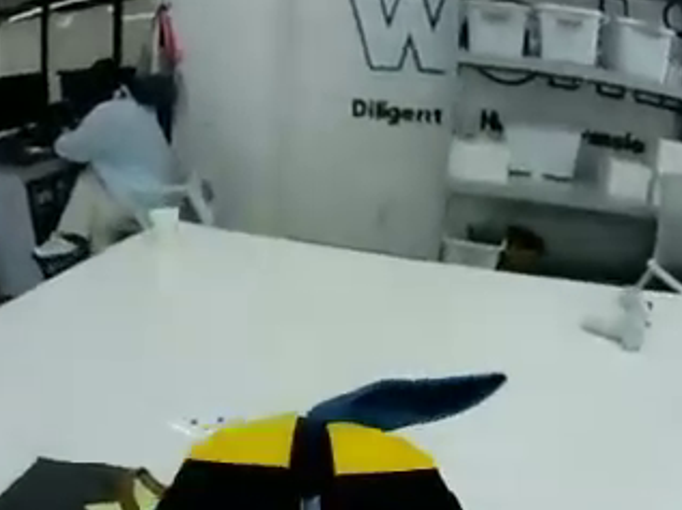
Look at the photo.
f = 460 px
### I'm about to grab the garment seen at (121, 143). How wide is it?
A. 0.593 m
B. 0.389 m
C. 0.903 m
B

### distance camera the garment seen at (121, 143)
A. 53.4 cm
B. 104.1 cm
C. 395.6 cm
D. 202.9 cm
D

